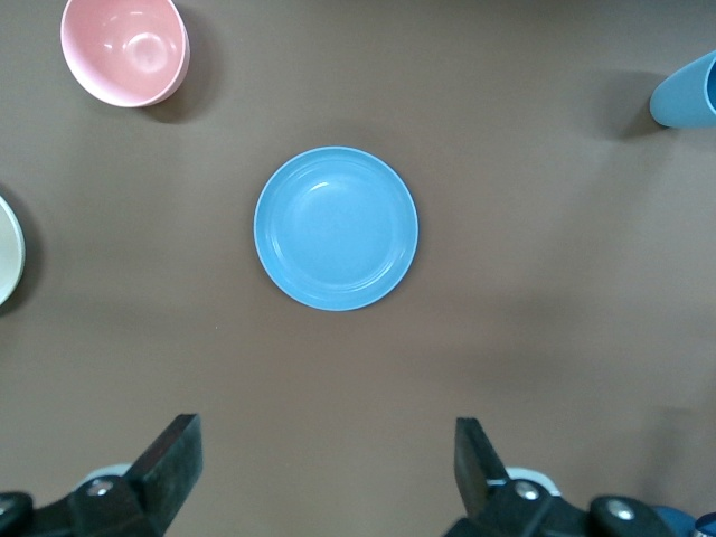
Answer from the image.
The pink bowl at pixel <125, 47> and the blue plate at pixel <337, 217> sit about 32 cm from each other.
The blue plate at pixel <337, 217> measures 20 cm across.
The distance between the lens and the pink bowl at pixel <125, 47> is 50 cm.
